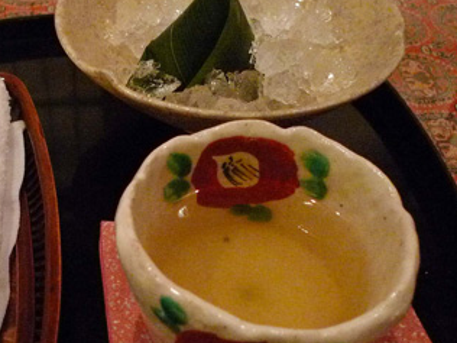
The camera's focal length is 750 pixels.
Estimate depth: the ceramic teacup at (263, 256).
approx. 23.3 centimetres

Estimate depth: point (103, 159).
approx. 31.5 centimetres

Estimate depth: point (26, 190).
approx. 28.4 centimetres

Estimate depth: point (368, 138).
approx. 32.3 centimetres

